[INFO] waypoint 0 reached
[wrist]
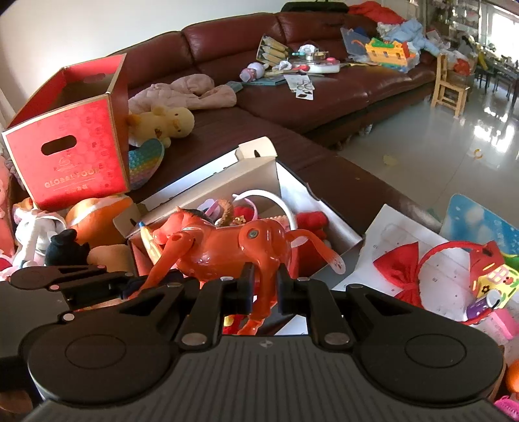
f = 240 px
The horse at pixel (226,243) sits 6.1 inches from the camera.
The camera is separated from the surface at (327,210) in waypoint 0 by 14.3 inches.
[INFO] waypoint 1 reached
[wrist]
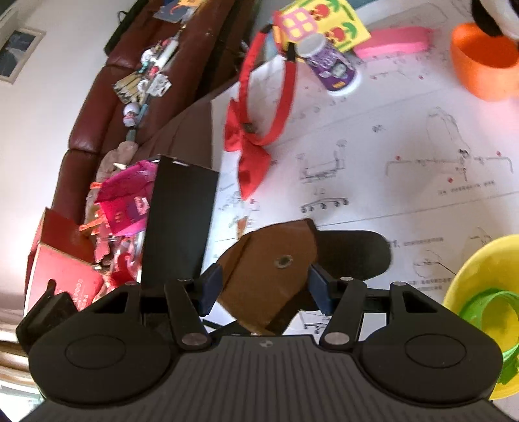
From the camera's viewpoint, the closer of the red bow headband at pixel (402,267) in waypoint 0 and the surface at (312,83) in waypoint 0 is the red bow headband at pixel (402,267) in waypoint 0.
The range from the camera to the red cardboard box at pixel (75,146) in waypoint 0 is 14.0 inches.
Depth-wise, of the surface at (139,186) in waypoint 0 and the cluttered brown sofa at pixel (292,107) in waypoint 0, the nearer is the surface at (139,186) in waypoint 0.
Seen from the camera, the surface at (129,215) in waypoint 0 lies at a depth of 18.7 inches.
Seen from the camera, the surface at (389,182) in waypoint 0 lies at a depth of 48.7 inches.
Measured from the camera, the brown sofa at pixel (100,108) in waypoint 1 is 49.7 inches away.
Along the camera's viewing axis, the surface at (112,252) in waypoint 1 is 14.1 inches out.
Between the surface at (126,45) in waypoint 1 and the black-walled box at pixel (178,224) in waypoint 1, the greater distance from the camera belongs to the surface at (126,45) in waypoint 1.
